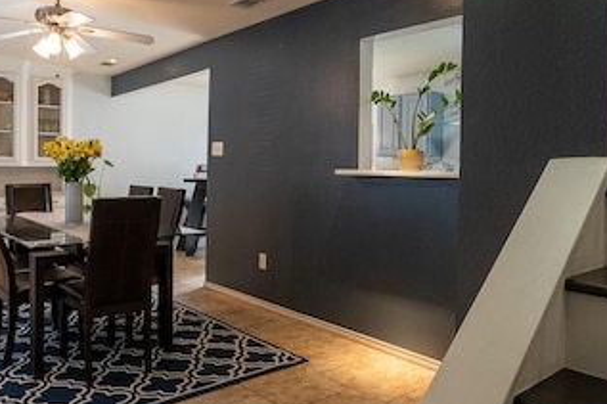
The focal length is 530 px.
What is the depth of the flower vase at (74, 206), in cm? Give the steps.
Edge pixels: (73, 181), (74, 225)
Physical size: about 30.4 cm
Size in pixels = sqrt((74 - 73)^2 + (225 - 181)^2) = 44 px
Distance = focal length * physical size / size in pixels = 530 * 30.4 / 44 = 366.2 cm
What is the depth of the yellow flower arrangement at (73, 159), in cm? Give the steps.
Edge pixels: (43, 154), (103, 154)
Physical size: about 39.2 cm
Size in pixels = 103 - 43 = 60 px
Distance = focal length * physical size / size in pixels = 530 * 39.2 / 60 = 346.3 cm
